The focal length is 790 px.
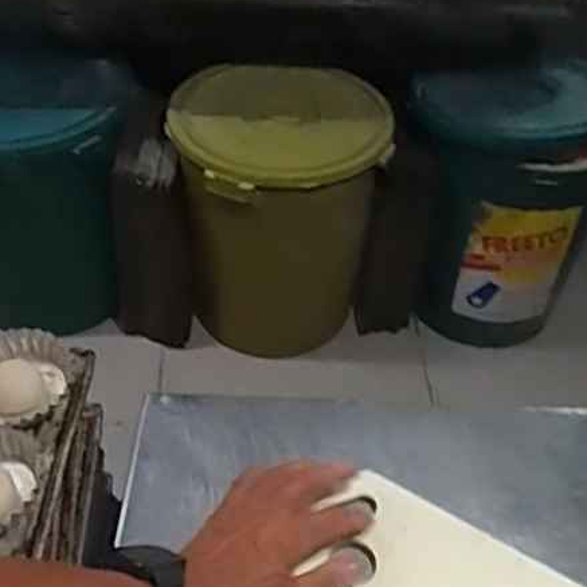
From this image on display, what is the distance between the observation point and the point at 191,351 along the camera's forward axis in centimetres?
170.7

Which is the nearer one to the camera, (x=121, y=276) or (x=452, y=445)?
(x=452, y=445)

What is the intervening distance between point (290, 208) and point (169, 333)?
44.7 cm

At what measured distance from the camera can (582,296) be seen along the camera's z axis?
2.02 metres

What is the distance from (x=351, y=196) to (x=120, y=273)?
19.78 inches

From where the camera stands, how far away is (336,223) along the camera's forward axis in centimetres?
153.7

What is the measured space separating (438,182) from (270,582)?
1104 mm

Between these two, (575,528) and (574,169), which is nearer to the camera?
(575,528)

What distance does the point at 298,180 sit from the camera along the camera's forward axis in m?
1.43

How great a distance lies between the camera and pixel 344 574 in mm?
545

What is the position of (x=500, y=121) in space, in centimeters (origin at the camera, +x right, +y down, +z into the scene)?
(38.1, -31.7, 144.6)

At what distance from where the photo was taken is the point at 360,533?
583mm

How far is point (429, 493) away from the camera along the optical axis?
63.5 cm

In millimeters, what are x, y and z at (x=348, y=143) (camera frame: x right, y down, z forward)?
(103, -280, 1473)

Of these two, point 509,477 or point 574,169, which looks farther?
point 574,169

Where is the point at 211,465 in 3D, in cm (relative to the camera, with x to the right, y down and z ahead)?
(-6.6, 13.8, 64.0)

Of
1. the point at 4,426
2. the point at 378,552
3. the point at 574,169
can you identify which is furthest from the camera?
the point at 574,169

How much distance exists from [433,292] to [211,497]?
113.9 cm

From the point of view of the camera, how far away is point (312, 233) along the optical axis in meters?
1.54

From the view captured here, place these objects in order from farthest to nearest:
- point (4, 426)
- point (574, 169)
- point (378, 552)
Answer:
point (574, 169) > point (4, 426) > point (378, 552)

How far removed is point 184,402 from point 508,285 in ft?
3.68

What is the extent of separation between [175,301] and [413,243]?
1.681 ft

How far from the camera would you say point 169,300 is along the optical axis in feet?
5.51
